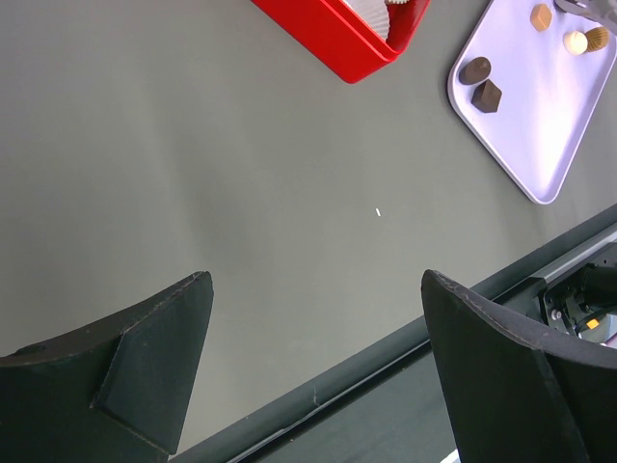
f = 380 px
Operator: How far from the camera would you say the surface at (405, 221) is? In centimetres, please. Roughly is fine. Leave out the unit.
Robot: 38
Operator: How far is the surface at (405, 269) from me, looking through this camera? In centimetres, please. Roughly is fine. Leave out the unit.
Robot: 38
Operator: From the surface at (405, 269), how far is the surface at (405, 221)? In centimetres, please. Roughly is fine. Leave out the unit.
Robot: 5
